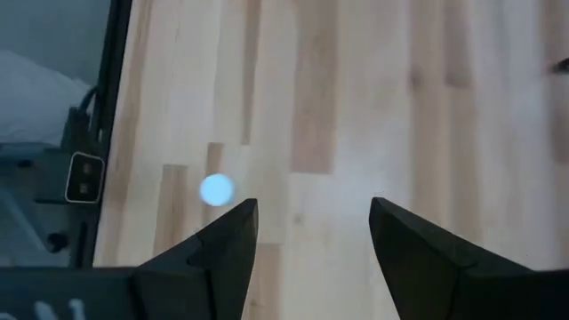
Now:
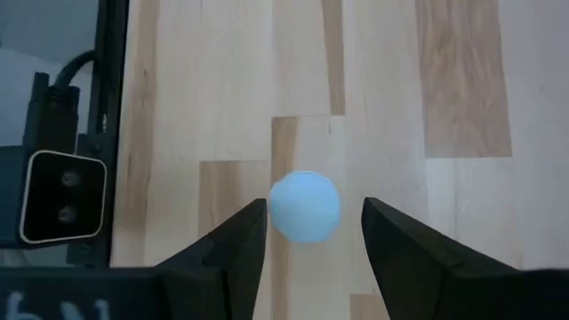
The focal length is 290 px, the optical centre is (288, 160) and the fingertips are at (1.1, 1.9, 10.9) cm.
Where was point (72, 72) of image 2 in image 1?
[87, 102]
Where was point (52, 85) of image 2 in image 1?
[77, 112]
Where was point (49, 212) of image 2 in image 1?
[76, 186]
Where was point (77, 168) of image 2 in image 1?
[90, 163]
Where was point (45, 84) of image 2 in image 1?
[75, 113]
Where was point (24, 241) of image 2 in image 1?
[66, 200]
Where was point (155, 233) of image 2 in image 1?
[129, 210]
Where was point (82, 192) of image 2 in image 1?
[90, 176]
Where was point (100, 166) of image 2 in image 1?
[101, 163]
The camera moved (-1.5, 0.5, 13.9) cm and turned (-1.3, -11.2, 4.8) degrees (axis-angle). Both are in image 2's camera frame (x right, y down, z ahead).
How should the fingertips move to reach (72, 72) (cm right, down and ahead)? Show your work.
Match in image 1: (87, 102)
Lens distortion: small
With the camera's turn undone = (87, 102) rotated by (1.3, 11.2, -4.8) degrees = (157, 115)
Parallax in x = 157 − 72 = 85 px
Pixels from centre = 157 − 288 = -131 px
Depth = (focal length × move right − pixels from centre × move ahead) / parallax = (290 × (-1.5) − (-131) × 13.9) / 85 = (-435 − (-1820.9)) / 85 = 1385.9 / 85 = 16.3 cm
Right of the camera ≈ -12.4 cm
Down from the camera ≈ -5.0 cm
From the fingertips = (right, down, depth) − fingertips = (-12.4, -5.0, 16.3) − (1.1, 1.9, 10.9) = (-13.5, -6.9, 5.4) cm
Between the fingers? no
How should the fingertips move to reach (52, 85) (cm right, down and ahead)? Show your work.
Match in image 1: (77, 112)
Lens distortion: small
With the camera's turn undone = (77, 112) rotated by (1.3, 11.2, -4.8) degrees = (150, 125)
Parallax in x = 150 − 52 = 98 px
Pixels from centre = 150 − 288 = -138 px
Depth = (focal length × move right − pixels from centre × move ahead) / parallax = (290 × (-1.5) − (-138) × 13.9) / 98 = (-435 − (-1918.2)) / 98 = 1483.2 / 98 = 15.1 cm
Right of the camera ≈ -12.5 cm
Down from the camera ≈ -4.0 cm
From the fingertips = (right, down, depth) − fingertips = (-12.5, -4.0, 15.1) − (1.1, 1.9, 10.9) = (-13.6, -5.9, 4.2) cm
Between the fingers? no
